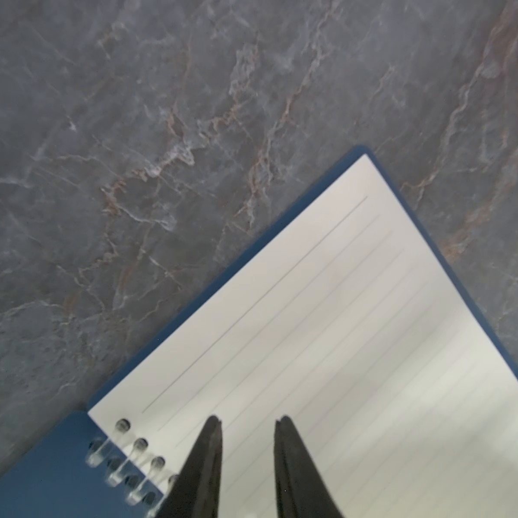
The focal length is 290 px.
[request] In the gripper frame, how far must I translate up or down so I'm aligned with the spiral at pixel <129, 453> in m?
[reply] 0.026m down.
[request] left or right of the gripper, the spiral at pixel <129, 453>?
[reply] Left.
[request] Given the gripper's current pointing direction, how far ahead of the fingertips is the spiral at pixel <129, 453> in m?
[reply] 0.007m.
